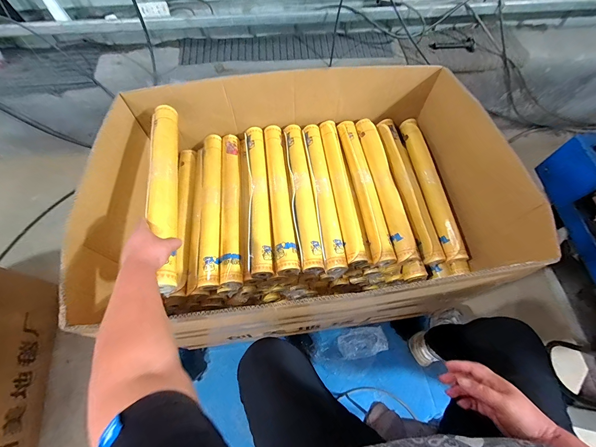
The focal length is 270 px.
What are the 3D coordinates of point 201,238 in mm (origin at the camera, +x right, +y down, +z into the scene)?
(-271, 41, 757)

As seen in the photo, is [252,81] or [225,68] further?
[225,68]

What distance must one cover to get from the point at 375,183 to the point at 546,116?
54.13 inches

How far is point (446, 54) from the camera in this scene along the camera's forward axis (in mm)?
1208

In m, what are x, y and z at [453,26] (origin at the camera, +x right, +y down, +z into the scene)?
(0.716, -0.906, 1.250)

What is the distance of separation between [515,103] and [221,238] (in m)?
1.631

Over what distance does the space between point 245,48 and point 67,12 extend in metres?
0.718

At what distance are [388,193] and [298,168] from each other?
10.86 inches

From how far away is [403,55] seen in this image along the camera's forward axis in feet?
3.904

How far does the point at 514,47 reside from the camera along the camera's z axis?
120.4 centimetres

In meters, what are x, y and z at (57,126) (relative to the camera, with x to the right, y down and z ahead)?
(-1.163, -0.470, 1.313)

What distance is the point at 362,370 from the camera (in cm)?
92.9

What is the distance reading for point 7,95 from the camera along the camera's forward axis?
1190mm

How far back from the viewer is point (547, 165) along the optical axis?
2.234 feet

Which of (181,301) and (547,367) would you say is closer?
(547,367)

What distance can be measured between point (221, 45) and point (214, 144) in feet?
2.137

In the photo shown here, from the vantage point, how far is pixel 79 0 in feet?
3.613

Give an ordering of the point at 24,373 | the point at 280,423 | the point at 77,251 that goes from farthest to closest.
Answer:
1. the point at 24,373
2. the point at 77,251
3. the point at 280,423

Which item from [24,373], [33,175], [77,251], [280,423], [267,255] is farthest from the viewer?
[33,175]

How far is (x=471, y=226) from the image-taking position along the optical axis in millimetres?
808

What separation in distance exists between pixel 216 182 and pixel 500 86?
1419mm

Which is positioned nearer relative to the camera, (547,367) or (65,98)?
(547,367)

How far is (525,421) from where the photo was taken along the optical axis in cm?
36.5
